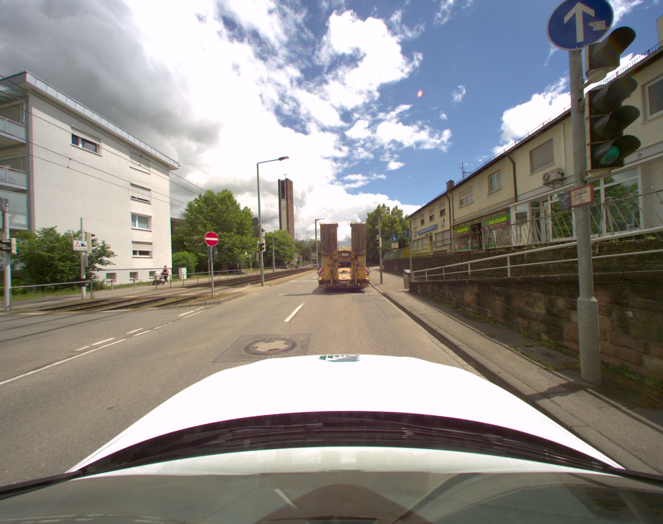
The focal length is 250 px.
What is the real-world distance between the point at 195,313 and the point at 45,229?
50.5ft

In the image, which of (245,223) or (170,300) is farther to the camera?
(245,223)

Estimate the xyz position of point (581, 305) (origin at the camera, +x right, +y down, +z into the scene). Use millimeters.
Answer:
(2729, 492, 2760)

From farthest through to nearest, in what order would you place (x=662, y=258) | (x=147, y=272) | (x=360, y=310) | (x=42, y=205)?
(x=147, y=272) > (x=42, y=205) > (x=360, y=310) > (x=662, y=258)

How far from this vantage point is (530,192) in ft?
47.3

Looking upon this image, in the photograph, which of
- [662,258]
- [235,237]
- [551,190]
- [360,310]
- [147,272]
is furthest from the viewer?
[235,237]

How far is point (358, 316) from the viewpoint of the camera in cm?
694

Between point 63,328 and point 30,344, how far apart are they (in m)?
1.51

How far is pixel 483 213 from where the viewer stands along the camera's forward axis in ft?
60.4

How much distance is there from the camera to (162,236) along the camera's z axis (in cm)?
2560

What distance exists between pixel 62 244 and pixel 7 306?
5684 mm

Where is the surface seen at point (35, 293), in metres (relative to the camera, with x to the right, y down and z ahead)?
(-16.59, 1.82, 13.69)

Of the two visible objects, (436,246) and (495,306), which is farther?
(436,246)

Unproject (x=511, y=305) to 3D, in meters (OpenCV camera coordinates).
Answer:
(3.34, 0.84, 4.73)

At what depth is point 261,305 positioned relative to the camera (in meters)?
9.11

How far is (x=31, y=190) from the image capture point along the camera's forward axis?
1646 centimetres

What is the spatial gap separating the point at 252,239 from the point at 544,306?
126ft

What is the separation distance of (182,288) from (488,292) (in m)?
17.6

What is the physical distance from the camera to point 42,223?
16.7 metres

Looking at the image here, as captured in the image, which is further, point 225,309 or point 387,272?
point 387,272

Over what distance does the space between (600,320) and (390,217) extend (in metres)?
55.7

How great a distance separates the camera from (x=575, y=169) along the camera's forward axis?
275 centimetres

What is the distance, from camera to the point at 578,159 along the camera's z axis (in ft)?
8.76
